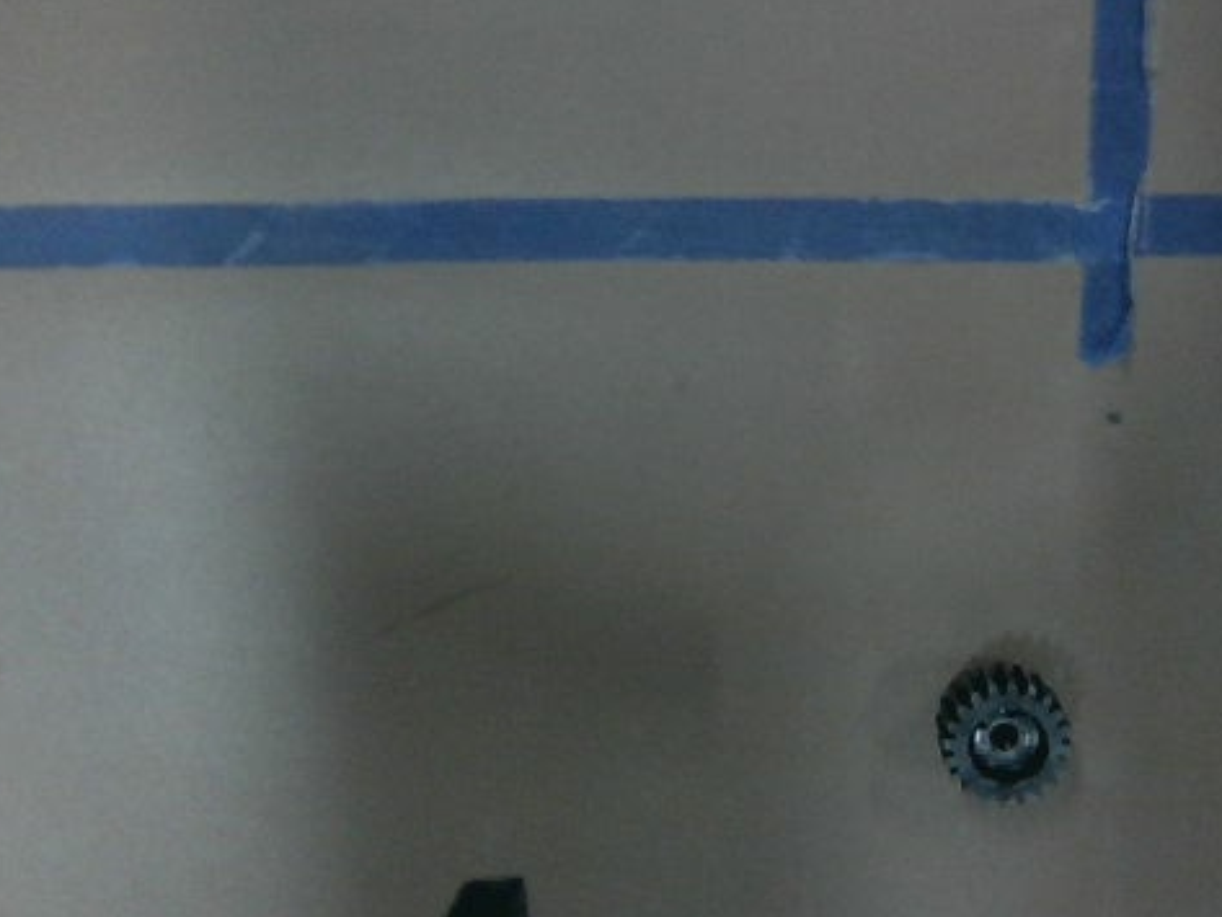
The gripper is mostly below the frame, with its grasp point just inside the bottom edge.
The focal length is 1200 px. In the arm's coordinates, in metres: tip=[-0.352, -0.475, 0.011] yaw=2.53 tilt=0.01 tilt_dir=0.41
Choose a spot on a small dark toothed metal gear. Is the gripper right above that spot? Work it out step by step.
Small dark toothed metal gear: pixel (1001, 721)
Where the gripper would land: (867, 760)
Error right in the image: about 0.022 m
Error up in the image: about 0.008 m
Image right, in the arm's axes = (cos(yaw), sin(yaw)) = (cos(2.53), sin(2.53)) = (-0.819, 0.574)
Image up, in the arm's axes = (-sin(yaw), cos(yaw)) = (-0.574, -0.819)
Move = error right * image right + error up * image up = 0.022 * (-0.819, 0.574) + 0.008 * (-0.574, -0.819) = (-0.023, 0.006) m
Target = tip + move = (-0.352, -0.475) + (-0.023, 0.006) = (-0.375, -0.469) m
Distance to move = sqrt((-0.023)^2 + 0.006^2) = 0.024 m
Lined up (within 0.02 m)? 0.024 >= 0.02, so no
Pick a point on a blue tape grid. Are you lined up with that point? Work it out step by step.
Blue tape grid: pixel (1122, 226)
Where the gripper would land: (867, 760)
Error right in the image: about 0.043 m
Error up in the image: about 0.091 m
Image right, in the arm's axes = (cos(yaw), sin(yaw)) = (cos(2.53), sin(2.53)) = (-0.819, 0.574)
Image up, in the arm's axes = (-sin(yaw), cos(yaw)) = (-0.574, -0.819)
Move = error right * image right + error up * image up = 0.043 * (-0.819, 0.574) + 0.091 * (-0.574, -0.819) = (-0.087, -0.050) m
Target = tip + move = (-0.352, -0.475) + (-0.087, -0.050) = (-0.439, -0.525) m
Distance to move = sqrt((-0.087)^2 + (-0.050)^2) = 0.100 m
Lined up (within 0.02 m)? 0.100 >= 0.02, so no
